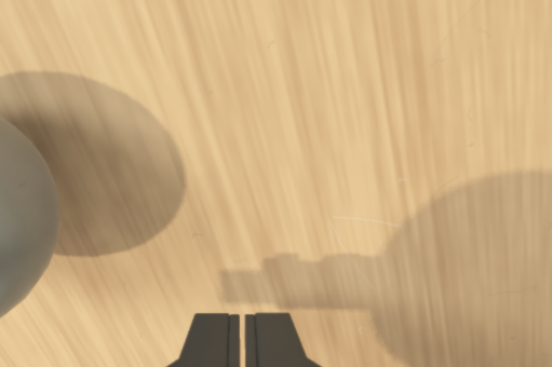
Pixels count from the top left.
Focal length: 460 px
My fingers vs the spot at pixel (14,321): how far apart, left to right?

0.063 m left

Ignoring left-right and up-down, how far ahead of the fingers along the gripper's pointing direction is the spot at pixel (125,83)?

about 0.021 m

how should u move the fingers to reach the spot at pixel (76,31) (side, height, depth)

0.033 m left; 0.059 m up; 0.021 m forward

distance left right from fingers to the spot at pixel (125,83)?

0.025 m left

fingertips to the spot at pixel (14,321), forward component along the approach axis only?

about 0.023 m

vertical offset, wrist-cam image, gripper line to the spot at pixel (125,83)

0.048 m up

